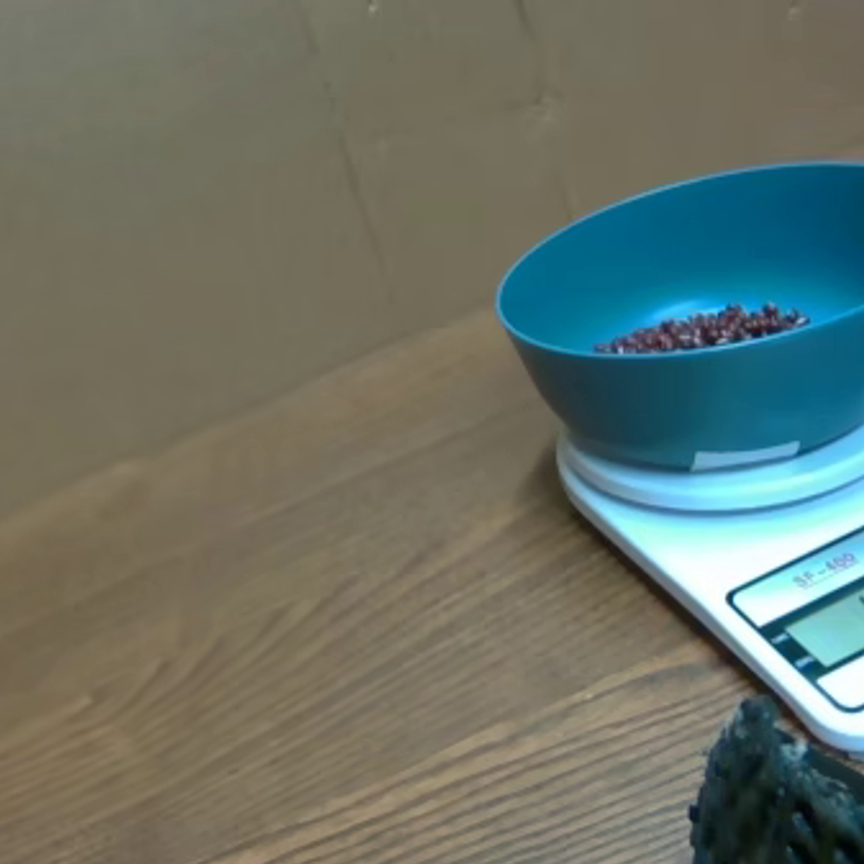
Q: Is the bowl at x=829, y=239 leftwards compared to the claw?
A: no
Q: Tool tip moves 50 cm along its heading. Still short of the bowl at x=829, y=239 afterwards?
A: no
